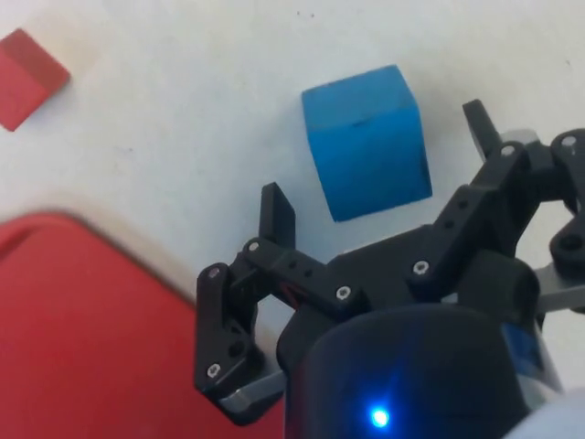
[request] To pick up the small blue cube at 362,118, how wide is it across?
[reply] Approximately 0.047 meters.
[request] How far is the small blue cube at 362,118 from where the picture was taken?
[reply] I'd say 0.232 meters.
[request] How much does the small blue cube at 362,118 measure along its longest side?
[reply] close to 0.065 meters
